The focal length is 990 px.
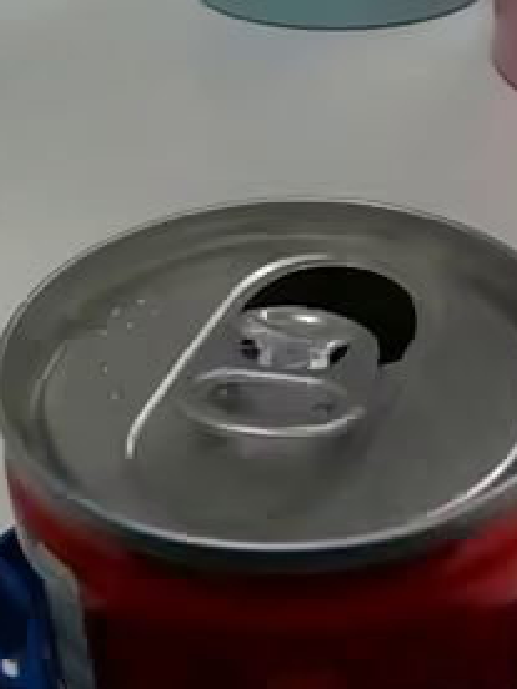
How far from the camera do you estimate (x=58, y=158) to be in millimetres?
339

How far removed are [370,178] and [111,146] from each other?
0.308 feet

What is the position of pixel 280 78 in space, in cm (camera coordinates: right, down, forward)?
(0.9, -10.6, 38.3)

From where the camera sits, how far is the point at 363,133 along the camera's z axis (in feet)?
1.123

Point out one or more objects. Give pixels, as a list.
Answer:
- can (300, 555)

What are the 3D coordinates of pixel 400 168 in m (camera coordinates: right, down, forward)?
(0.047, -0.059, 0.321)

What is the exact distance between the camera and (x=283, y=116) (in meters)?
0.356

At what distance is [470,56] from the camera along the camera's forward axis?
39.3cm

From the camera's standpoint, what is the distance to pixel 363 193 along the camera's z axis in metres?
0.311

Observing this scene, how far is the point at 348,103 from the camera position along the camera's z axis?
0.361 meters

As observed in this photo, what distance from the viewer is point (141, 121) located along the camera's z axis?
1.172ft

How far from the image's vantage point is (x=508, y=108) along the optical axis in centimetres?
35.3
